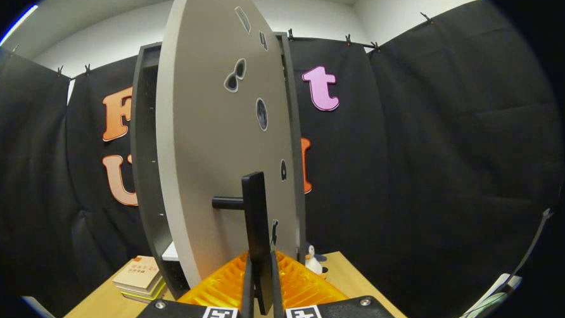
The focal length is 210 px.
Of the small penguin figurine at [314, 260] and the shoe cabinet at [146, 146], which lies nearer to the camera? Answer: Depth-wise, of the small penguin figurine at [314, 260] and the shoe cabinet at [146, 146], the nearer is the shoe cabinet.
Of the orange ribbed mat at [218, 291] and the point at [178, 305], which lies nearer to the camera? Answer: Depth-wise, of the orange ribbed mat at [218, 291] and the point at [178, 305], the nearer is the point at [178, 305].
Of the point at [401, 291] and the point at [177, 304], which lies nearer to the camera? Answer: Depth-wise, of the point at [401, 291] and the point at [177, 304], the nearer is the point at [177, 304].
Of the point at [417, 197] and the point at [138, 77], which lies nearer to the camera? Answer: Depth-wise, of the point at [417, 197] and the point at [138, 77], the nearer is the point at [138, 77].
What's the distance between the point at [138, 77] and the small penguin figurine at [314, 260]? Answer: Measured point to point, the point at [138, 77] and the small penguin figurine at [314, 260] are 83.3 centimetres apart.
